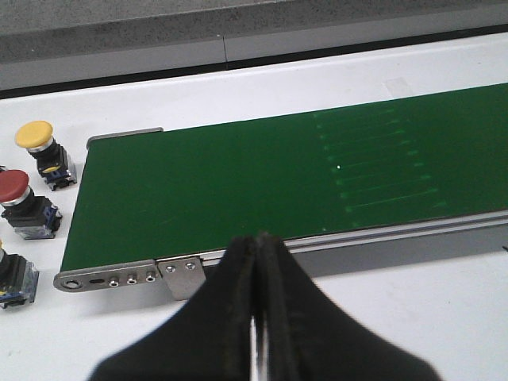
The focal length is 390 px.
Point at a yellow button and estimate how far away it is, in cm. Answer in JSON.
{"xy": [36, 132], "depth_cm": 40.6}
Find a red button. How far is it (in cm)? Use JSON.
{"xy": [13, 178], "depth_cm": 36.6}
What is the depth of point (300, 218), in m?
0.321
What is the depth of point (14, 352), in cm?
33.4
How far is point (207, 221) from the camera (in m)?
0.327
